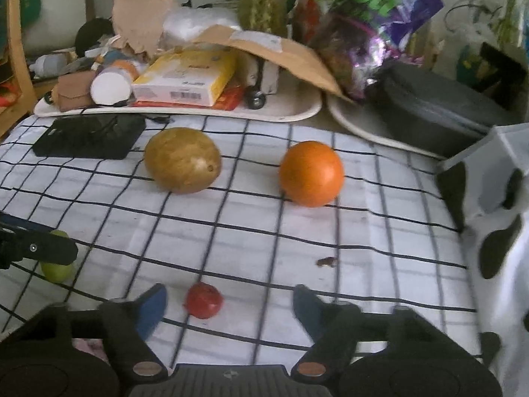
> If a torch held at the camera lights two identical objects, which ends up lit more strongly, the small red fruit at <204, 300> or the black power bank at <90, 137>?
the small red fruit
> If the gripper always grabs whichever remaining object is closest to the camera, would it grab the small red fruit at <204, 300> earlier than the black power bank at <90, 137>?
yes
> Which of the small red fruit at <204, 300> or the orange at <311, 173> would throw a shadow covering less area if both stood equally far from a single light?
the small red fruit
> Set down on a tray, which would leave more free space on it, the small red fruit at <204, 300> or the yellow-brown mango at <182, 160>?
the small red fruit
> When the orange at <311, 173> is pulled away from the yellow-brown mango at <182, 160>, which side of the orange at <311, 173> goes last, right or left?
left
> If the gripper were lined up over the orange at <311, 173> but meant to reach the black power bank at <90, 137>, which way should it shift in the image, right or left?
left
